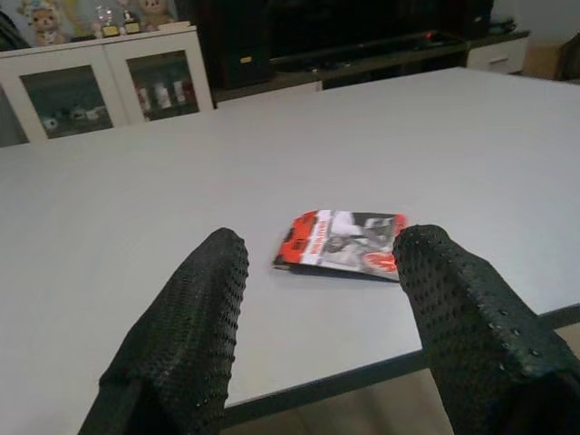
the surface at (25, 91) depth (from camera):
116.3 cm
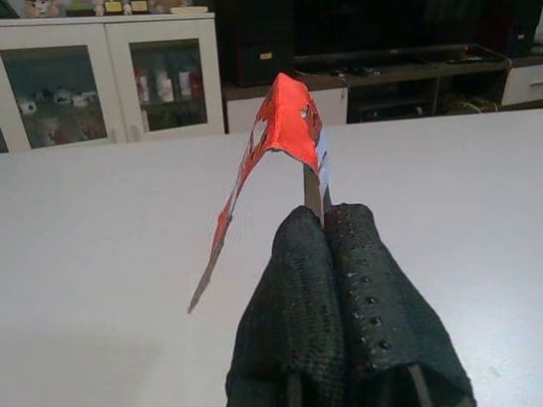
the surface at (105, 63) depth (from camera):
117.2 cm
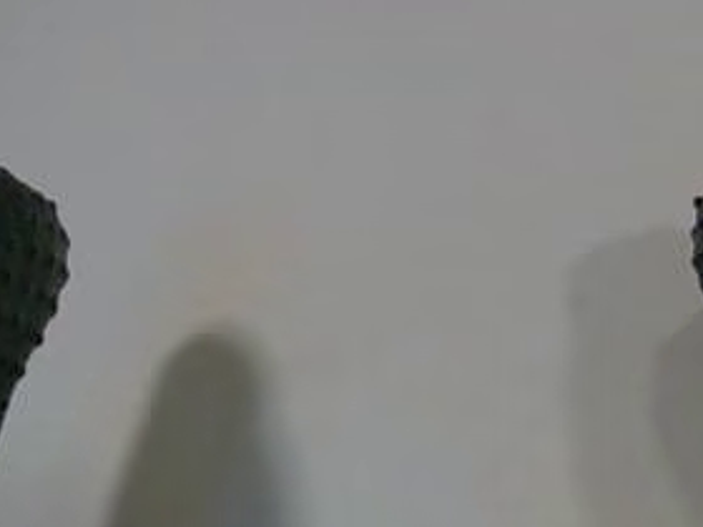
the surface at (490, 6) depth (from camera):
17.3 cm
